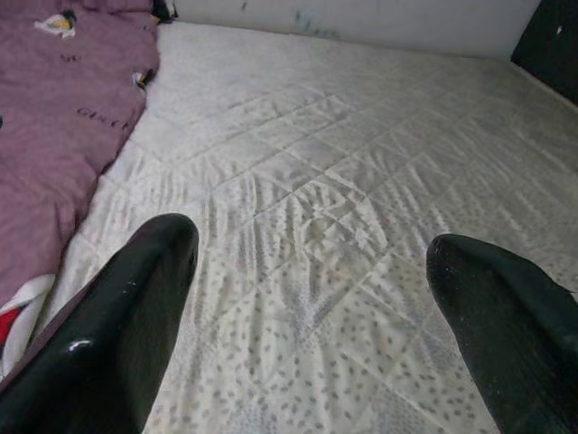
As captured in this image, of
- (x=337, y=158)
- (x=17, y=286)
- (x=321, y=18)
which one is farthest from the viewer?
(x=321, y=18)

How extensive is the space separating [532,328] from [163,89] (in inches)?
35.51

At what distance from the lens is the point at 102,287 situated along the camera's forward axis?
0.215 ft

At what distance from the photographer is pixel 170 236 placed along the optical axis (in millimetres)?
86

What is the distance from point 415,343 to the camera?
451 mm

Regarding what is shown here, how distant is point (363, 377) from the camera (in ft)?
1.345

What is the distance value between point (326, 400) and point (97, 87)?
0.729 meters

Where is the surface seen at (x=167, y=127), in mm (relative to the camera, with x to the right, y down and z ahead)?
(-244, -177, 727)

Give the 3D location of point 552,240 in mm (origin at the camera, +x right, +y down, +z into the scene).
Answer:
(467, 43, 645)

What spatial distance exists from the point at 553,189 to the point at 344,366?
0.656 metres

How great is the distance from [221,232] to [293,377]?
232 mm

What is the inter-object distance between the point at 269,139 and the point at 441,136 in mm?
428

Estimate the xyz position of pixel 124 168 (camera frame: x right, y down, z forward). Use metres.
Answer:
(-0.280, -0.080, 0.616)

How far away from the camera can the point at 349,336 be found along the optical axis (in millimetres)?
444

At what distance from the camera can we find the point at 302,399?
15.11 inches

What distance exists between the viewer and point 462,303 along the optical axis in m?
0.085

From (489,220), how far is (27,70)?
95.7 cm

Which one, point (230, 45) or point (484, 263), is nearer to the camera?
point (484, 263)

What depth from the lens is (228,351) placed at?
1.347 ft

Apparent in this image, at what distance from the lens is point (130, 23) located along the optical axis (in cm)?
100.0

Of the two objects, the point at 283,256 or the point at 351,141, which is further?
the point at 351,141

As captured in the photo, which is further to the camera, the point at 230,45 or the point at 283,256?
the point at 230,45

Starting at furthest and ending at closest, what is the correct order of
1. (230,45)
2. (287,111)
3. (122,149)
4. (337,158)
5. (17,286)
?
1. (230,45)
2. (287,111)
3. (337,158)
4. (122,149)
5. (17,286)
